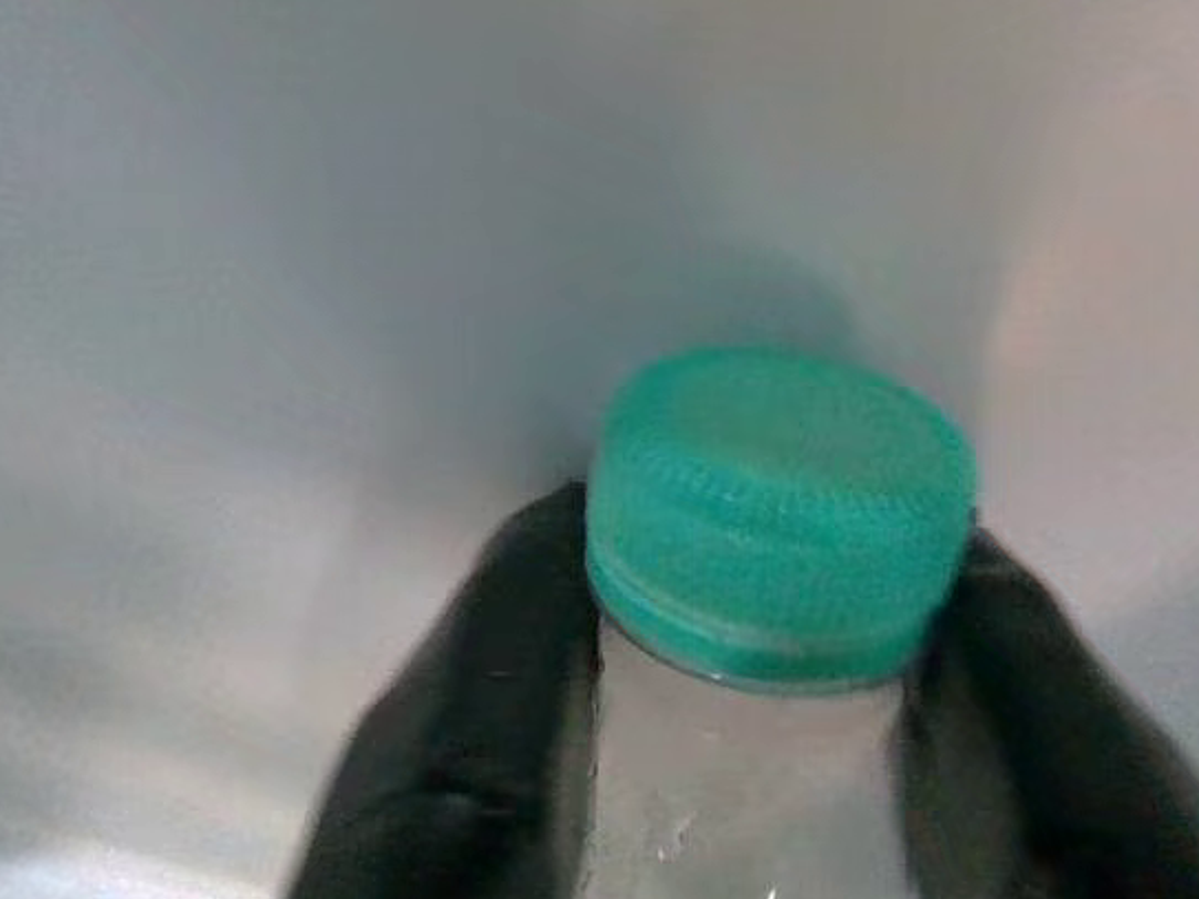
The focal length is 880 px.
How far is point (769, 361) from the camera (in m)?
0.080
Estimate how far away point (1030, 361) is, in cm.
7.8
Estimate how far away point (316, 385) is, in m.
0.084
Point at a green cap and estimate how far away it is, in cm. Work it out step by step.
Pixel: (780, 513)
Edges: (589, 476), (959, 565)
Size in pixels = √((959 − 589)² + (565 − 476)²) = 381 px
True size ≈ 3.2 cm
Distance from the camera = focal length × true size / size in pixels = 880 × 3.2 / 381 = 7.4 cm
